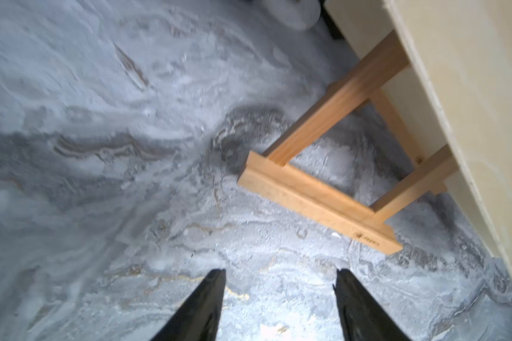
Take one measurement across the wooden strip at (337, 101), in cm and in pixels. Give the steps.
Actual size ≈ 2.2 cm
Edges: (327, 91), (348, 113)
Size in pixels = √((348 - 327)² + (113 - 91)²) = 30 px
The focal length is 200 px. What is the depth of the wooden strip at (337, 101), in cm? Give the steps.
Depth = focal length · actual size / size in pixels = 200 · 2.2 / 30 = 14.7 cm
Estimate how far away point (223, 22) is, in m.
0.27
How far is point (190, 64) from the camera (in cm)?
23.1
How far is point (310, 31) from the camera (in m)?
0.34
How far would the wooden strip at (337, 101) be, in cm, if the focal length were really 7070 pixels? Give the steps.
Depth = focal length · actual size / size in pixels = 7070 · 2.2 / 30 = 518.5 cm
